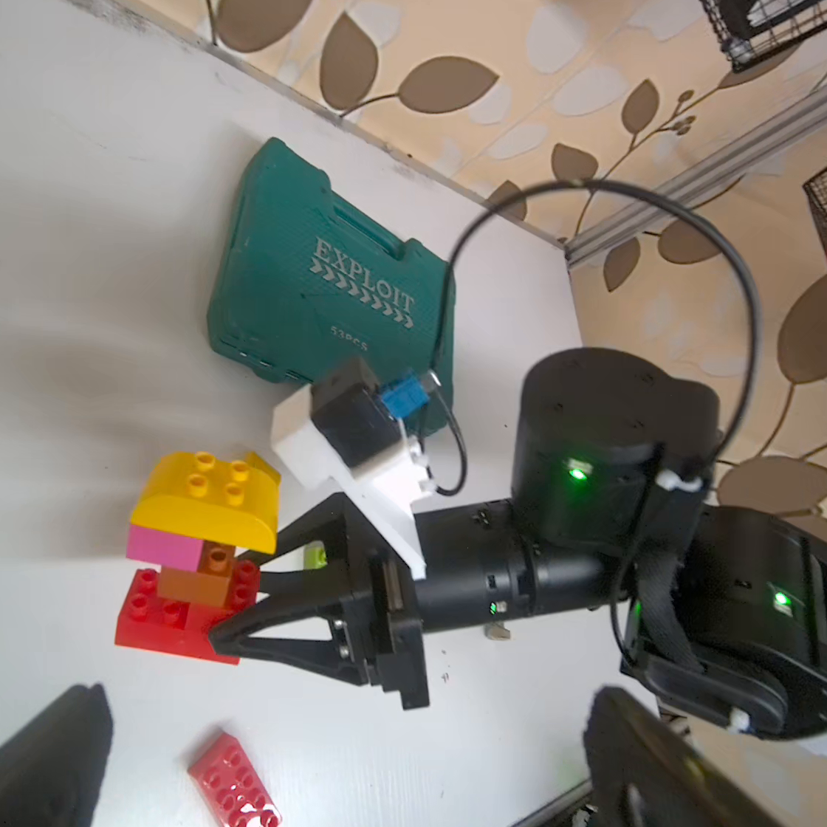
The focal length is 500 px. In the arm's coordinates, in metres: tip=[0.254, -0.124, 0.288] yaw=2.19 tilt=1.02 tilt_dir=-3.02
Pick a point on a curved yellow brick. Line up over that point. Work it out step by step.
Curved yellow brick: pixel (210, 499)
Where the gripper would land: (70, 665)
Gap right in the picture ≈ 0.022 m
Gap up in the picture ≈ 0.071 m
Picture right, in the arm's axes = (cos(yaw), sin(yaw)) = (cos(2.19), sin(2.19)) = (-0.580, 0.814)
Picture up, in the arm's axes = (-sin(yaw), cos(yaw)) = (-0.814, -0.580)
Move = gap right · picture right + gap up · picture up = 0.022 · (-0.580, 0.814) + 0.071 · (-0.814, -0.580) = (-0.071, -0.023) m
Target = tip + move = (0.254, -0.124) + (-0.071, -0.023) = (0.183, -0.147) m
Distance to move = √((-0.071)² + (-0.023)²) = 0.075 m
Lined up to begin with (within 0.02 m)? 0.075 ≥ 0.02, so no
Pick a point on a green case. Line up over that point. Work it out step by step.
Green case: pixel (328, 290)
Where the gripper would land: (70, 665)
Gap right in the picture ≈ 0.137 m
Gap up in the picture ≈ 0.275 m
Picture right, in the arm's axes = (cos(yaw), sin(yaw)) = (cos(2.19), sin(2.19)) = (-0.580, 0.814)
Picture up, in the arm's axes = (-sin(yaw), cos(yaw)) = (-0.814, -0.580)
Move = gap right · picture right + gap up · picture up = 0.137 · (-0.580, 0.814) + 0.275 · (-0.814, -0.580) = (-0.303, -0.048) m
Target = tip + move = (0.254, -0.124) + (-0.303, -0.048) = (-0.049, -0.172) m
Distance to move = √((-0.303)² + (-0.048)²) = 0.307 m
Lined up to begin with (within 0.02 m)? 0.307 ≥ 0.02, so no
